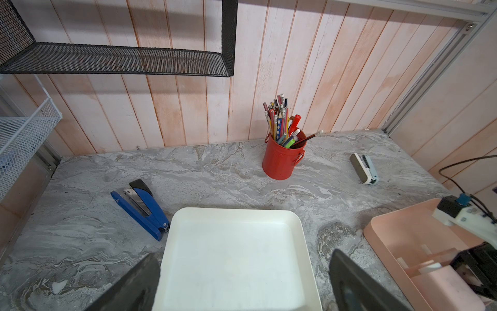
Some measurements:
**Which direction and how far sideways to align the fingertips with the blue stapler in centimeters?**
left 21.5 cm

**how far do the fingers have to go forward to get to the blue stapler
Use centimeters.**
22.5 cm

